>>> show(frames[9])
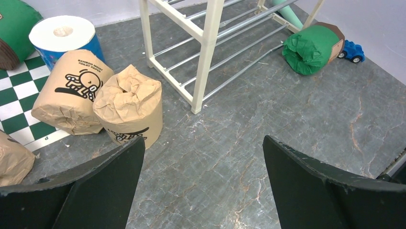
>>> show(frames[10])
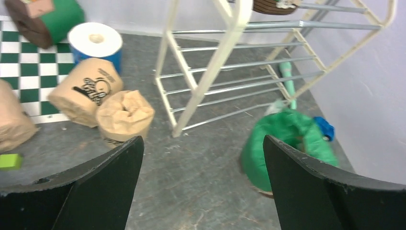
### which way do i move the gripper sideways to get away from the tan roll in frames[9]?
right

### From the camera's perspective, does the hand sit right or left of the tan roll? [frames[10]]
right

